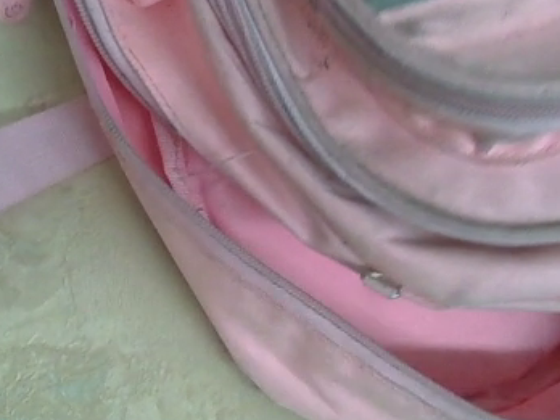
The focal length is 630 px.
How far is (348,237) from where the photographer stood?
0.203 meters

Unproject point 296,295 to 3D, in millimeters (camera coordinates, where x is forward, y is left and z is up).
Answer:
(225, -6, -30)

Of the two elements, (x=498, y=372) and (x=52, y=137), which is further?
(x=498, y=372)

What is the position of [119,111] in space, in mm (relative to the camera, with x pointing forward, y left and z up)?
(211, 55, 33)

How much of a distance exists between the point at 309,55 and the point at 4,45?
0.384 ft

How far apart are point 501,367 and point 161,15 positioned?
0.670 feet

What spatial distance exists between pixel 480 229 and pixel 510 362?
11.5 centimetres

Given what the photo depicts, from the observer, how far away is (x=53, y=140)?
230 mm

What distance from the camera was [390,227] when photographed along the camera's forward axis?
0.202 m

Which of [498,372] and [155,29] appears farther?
[498,372]

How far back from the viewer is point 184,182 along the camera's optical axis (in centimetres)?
21.9

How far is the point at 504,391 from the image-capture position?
283 mm

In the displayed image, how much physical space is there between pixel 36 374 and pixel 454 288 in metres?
0.141

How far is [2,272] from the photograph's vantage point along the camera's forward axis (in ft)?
0.681

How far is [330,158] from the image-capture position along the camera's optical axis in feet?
0.630

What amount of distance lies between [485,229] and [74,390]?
0.480 ft

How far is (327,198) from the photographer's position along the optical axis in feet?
0.652

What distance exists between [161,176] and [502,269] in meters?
0.114

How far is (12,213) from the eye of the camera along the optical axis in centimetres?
21.4

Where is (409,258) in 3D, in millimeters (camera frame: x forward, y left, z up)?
(203, -40, -15)

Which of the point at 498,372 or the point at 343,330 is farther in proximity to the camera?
the point at 498,372
